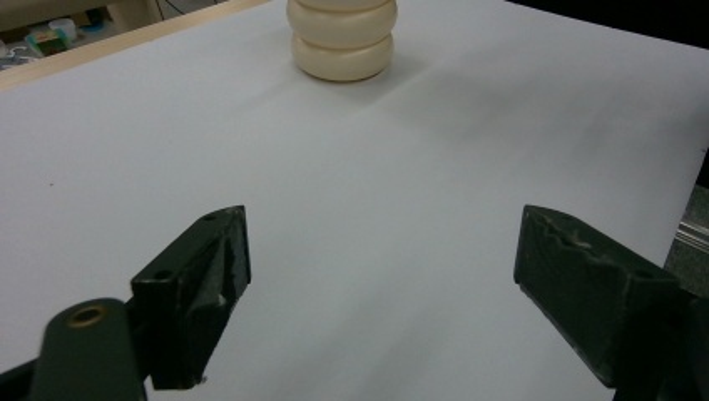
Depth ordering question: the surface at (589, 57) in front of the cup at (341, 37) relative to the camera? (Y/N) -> N
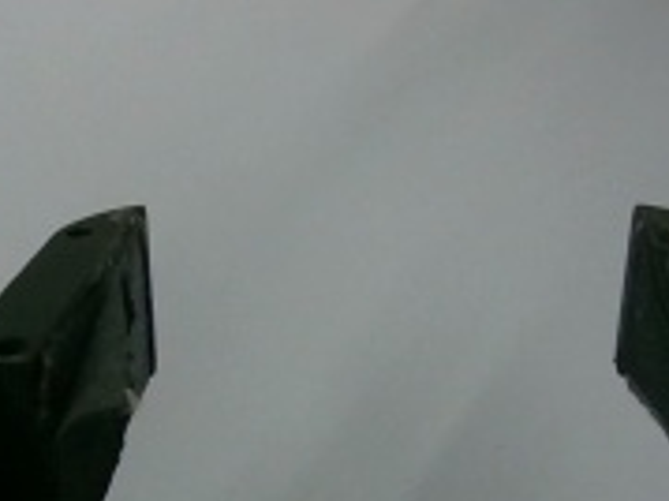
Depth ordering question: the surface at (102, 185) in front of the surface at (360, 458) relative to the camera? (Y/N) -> N
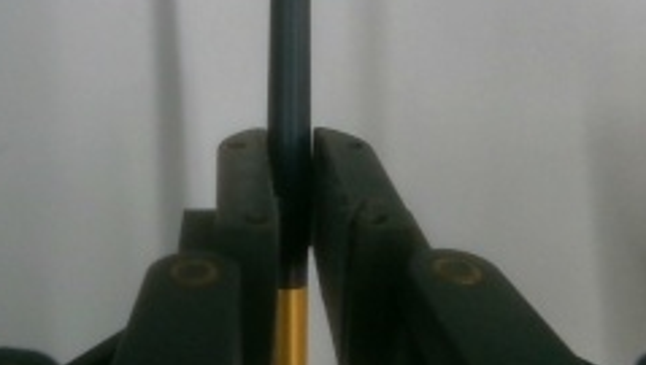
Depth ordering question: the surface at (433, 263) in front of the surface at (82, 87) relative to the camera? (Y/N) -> Y
